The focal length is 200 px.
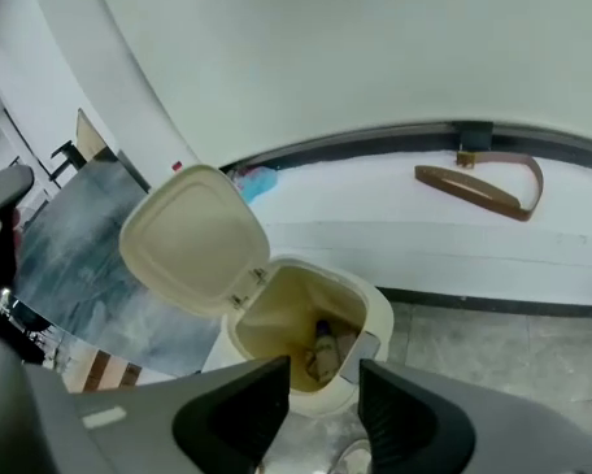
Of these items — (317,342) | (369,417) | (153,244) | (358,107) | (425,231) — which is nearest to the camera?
(369,417)

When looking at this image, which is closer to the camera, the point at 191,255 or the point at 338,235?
the point at 191,255

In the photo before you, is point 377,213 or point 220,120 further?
point 220,120

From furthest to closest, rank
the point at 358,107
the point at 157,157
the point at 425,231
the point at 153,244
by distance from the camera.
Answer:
the point at 157,157
the point at 358,107
the point at 425,231
the point at 153,244

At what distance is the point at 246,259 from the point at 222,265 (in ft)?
0.15

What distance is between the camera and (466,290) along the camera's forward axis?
0.41 metres

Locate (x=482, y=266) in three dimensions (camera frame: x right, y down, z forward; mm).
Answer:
(423, 56, 325)

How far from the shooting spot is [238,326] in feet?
1.10

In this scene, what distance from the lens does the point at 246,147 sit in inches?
24.81

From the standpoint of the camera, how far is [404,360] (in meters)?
0.48

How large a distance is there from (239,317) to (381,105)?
543mm

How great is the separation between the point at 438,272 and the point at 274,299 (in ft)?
1.34

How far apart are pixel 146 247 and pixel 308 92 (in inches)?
18.46

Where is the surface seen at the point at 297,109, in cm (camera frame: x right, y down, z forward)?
(-0.2, -33.2, 47.4)

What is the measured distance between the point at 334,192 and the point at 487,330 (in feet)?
2.20

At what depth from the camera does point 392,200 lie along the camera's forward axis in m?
0.40

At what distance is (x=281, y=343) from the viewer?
1.533 feet

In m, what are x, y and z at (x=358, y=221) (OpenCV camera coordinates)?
(0.132, -0.035, 0.399)

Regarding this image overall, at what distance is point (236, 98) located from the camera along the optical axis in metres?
0.50

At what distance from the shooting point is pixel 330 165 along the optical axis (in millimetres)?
637

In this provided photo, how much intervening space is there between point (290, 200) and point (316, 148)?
0.23m

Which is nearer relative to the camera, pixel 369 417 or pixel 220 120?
pixel 369 417

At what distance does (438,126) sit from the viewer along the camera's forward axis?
1.412 feet
